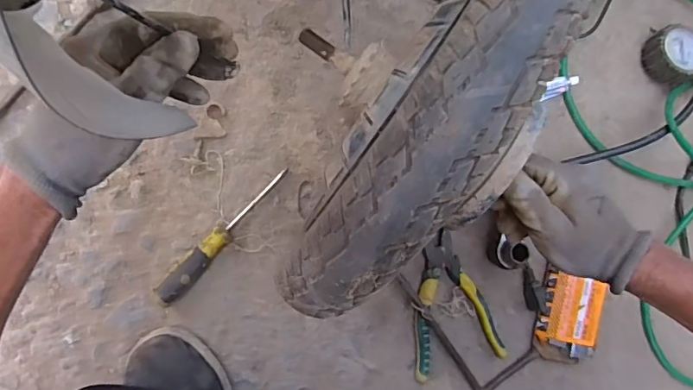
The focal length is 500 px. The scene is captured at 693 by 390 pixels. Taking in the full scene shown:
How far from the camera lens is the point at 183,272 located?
51.9 centimetres

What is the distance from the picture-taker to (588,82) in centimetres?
64.1

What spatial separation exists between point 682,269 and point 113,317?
0.53 m

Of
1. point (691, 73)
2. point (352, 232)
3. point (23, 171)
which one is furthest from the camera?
point (691, 73)

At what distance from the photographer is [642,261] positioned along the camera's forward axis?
0.40 metres

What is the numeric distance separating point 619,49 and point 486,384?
45.7cm

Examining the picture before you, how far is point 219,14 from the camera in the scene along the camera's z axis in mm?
553

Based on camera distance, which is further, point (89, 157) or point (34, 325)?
point (34, 325)

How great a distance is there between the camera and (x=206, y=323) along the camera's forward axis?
1.812 ft

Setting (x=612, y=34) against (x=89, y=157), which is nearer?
(x=89, y=157)

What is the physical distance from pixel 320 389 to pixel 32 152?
0.41 m

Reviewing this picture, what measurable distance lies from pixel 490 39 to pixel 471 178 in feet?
0.21

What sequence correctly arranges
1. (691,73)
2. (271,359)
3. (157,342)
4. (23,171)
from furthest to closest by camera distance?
1. (691,73)
2. (271,359)
3. (157,342)
4. (23,171)

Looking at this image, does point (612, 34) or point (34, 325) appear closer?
point (34, 325)

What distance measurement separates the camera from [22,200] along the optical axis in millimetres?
301

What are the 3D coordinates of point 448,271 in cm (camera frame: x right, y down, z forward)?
(12.0, 9.0, 59.3)

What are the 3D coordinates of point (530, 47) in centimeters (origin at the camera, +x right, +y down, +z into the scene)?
(8.5, -6.8, 23.2)

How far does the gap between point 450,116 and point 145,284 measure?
42.9cm

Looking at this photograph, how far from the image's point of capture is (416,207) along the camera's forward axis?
24.6 cm

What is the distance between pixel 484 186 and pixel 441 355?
315 millimetres

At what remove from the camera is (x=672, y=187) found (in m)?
0.66

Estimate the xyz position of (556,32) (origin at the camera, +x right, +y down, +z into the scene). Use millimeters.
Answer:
(99, -77, 236)

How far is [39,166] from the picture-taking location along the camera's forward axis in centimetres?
29.8
